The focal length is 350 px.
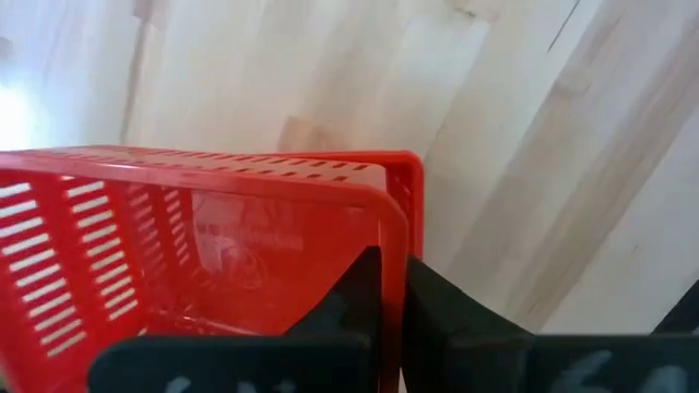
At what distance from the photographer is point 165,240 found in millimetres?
182

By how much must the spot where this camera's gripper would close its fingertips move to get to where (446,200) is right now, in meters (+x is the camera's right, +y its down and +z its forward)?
(0.051, -0.019, 0.121)

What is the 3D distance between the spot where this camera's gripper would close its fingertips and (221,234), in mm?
100

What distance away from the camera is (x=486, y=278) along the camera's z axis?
244 millimetres

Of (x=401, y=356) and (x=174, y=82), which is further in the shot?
(x=174, y=82)

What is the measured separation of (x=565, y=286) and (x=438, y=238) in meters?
0.092

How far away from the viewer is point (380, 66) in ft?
0.692

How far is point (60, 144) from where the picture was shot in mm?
250

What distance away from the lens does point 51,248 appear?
15.1 cm

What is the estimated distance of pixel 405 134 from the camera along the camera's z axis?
221 mm

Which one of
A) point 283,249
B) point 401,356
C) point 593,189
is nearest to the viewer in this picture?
point 401,356

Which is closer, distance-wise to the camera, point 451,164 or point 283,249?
point 283,249

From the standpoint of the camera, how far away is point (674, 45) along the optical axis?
0.191 metres

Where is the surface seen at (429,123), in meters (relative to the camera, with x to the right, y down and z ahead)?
(0.048, -0.047, 0.218)

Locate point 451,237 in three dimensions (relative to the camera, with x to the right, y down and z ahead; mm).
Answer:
(67, 25, 238)

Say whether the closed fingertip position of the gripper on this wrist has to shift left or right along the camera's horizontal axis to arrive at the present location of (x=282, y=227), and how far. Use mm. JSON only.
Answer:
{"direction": "left", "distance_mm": 43}

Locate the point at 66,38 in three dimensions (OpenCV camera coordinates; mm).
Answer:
(-184, -104, 225)

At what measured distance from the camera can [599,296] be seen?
0.237 meters

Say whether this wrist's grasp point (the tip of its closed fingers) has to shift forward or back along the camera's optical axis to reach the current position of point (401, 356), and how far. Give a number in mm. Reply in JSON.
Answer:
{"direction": "back", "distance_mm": 26}

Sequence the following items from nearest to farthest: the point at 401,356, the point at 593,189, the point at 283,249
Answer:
the point at 401,356, the point at 283,249, the point at 593,189

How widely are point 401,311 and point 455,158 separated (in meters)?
0.161

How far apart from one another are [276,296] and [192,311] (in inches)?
2.09

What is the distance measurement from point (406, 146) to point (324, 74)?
0.221ft

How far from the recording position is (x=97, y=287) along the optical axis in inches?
6.74

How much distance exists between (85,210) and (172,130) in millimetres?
93

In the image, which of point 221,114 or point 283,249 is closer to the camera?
point 283,249

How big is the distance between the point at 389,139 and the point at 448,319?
171 mm
